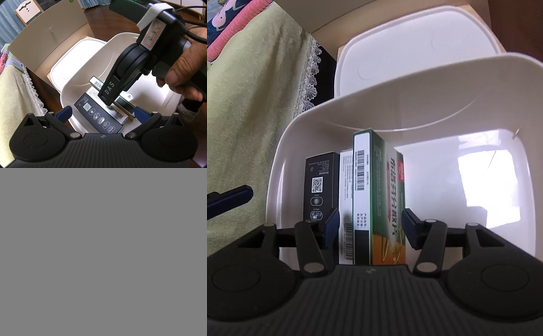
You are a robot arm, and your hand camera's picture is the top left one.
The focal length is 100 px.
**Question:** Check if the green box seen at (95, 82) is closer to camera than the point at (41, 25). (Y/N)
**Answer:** Y

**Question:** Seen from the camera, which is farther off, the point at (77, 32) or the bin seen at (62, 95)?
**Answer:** the point at (77, 32)

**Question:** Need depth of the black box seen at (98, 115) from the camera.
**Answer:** 8.0 inches

